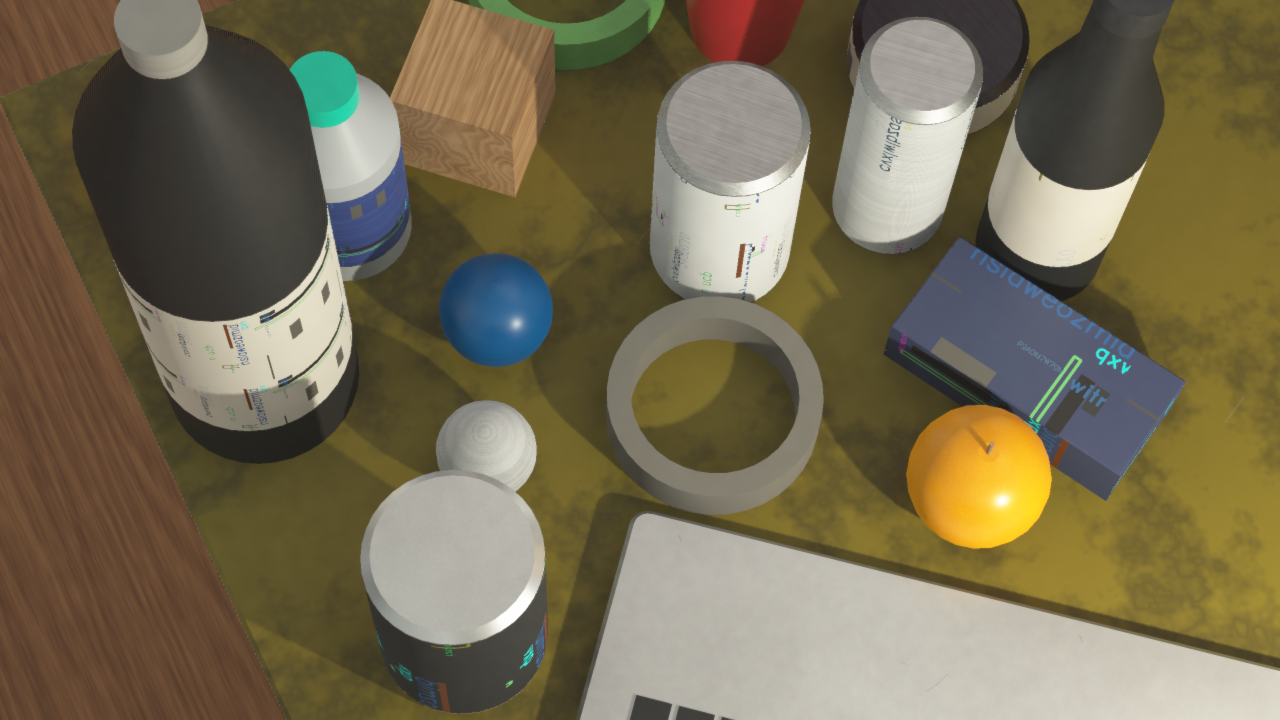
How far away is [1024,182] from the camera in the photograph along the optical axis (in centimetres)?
107.3

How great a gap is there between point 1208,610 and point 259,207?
46.9 cm

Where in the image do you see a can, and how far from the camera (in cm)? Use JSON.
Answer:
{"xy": [905, 133], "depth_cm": 105.7}

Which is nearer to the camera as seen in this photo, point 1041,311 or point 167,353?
point 167,353

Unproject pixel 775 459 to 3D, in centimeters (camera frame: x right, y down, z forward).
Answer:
(6.0, 4.4, 109.9)

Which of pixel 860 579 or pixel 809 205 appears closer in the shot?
pixel 860 579

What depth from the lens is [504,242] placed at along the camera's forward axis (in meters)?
1.166

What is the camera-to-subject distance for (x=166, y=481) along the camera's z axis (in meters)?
1.894

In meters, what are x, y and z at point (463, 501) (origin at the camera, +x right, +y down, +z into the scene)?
(-0.071, 0.057, 0.996)

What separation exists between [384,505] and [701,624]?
0.165 meters

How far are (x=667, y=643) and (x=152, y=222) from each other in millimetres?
310

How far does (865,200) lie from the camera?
112.4cm

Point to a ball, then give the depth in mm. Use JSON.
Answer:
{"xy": [495, 310], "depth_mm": 1097}

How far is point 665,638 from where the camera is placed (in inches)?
42.39

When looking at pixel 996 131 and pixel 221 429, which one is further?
pixel 996 131

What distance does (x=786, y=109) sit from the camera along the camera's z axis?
105.8cm

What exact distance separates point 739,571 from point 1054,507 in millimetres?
149

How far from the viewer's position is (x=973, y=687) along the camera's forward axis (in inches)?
42.17

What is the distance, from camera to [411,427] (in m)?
1.127
